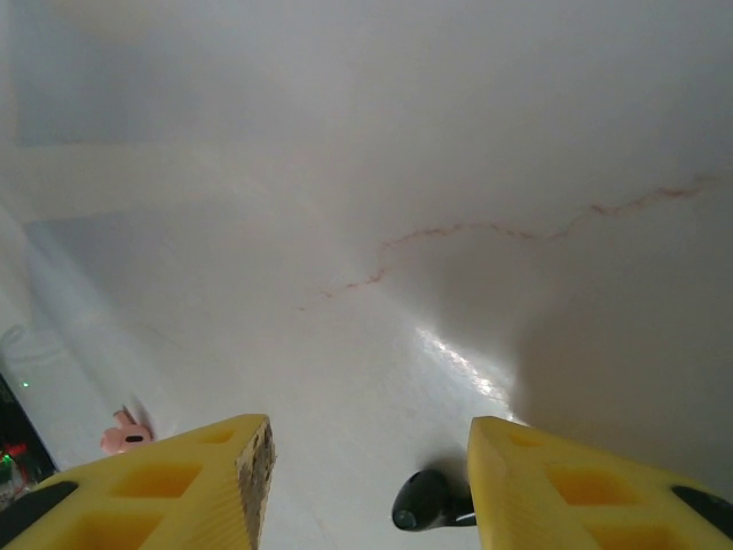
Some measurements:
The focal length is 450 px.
If a point cloud filter discards everything nearer than a cutoff distance, which of the pink earbud seen at (118, 440) or the black earbud seen at (426, 504) could survive while the other is cut?
the pink earbud
Which direction word would guide someone correctly about where the black earbud seen at (426, 504) is relative to the pink earbud seen at (118, 440), right or left?
right
For a narrow frame that holds only half the photo, right or left, which half should go in so the pink earbud seen at (118, 440) is included?
left
If the true camera distance of the pink earbud seen at (118, 440) were mistakenly recorded as the distance of the black earbud seen at (426, 504), would the recorded value for the black earbud seen at (426, 504) be too high or too low?
too high
